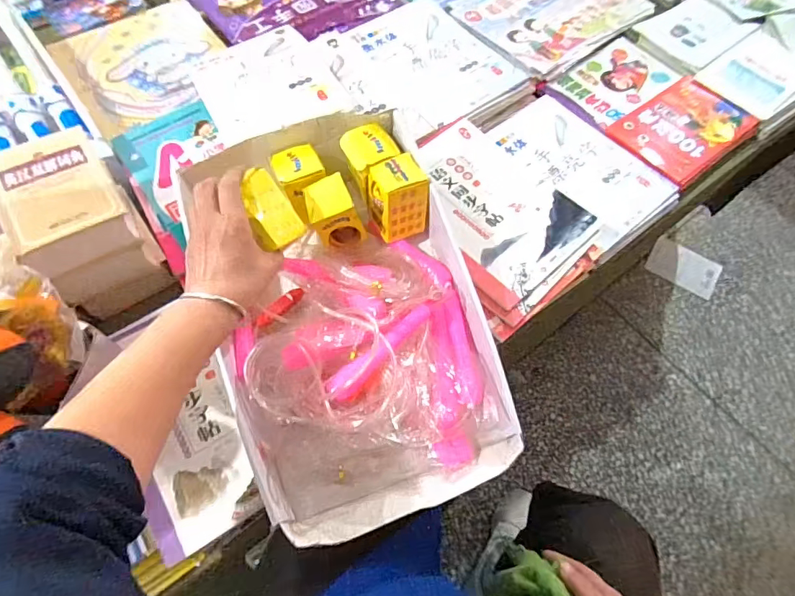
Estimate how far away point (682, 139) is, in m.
0.732
